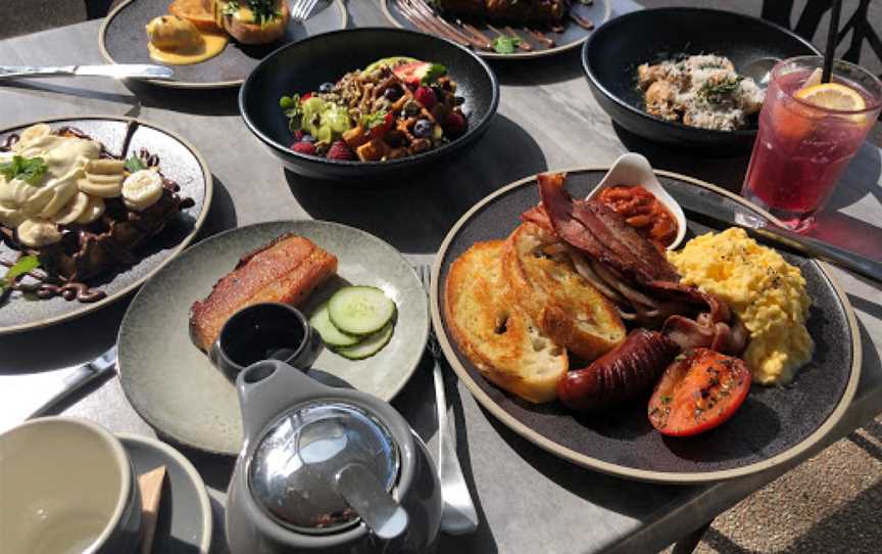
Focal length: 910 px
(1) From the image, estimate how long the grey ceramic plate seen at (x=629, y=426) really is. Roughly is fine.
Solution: 261 mm
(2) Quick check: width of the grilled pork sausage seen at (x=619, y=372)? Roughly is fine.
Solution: 32 mm
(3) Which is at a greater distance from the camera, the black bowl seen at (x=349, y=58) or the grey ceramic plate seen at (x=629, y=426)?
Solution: the black bowl
